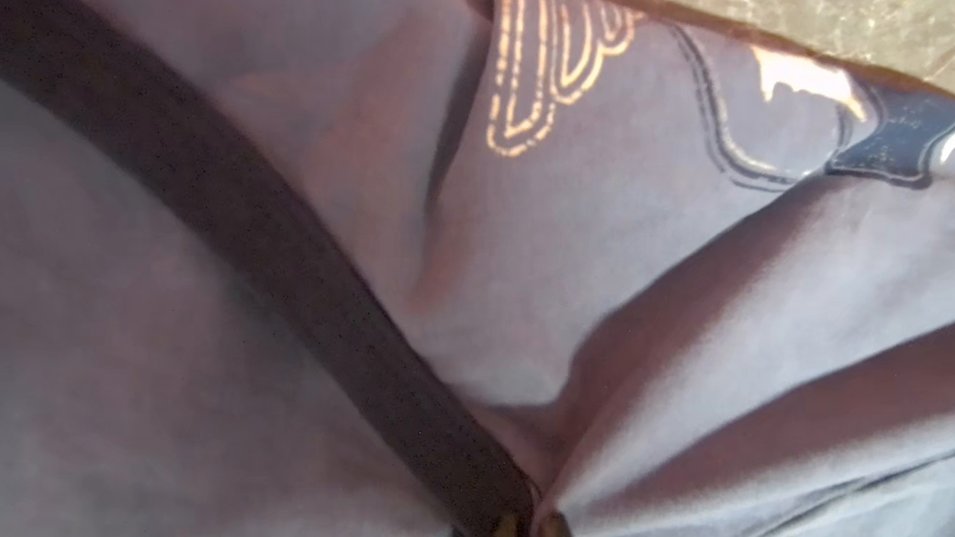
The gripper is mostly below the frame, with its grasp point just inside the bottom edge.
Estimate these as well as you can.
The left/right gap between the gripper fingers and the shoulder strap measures 61 millimetres to the left.
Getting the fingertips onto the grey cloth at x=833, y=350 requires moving 84 millimetres to the right, 10 millimetres up and 45 millimetres forward.
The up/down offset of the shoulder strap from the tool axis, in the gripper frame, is 59 millimetres up.
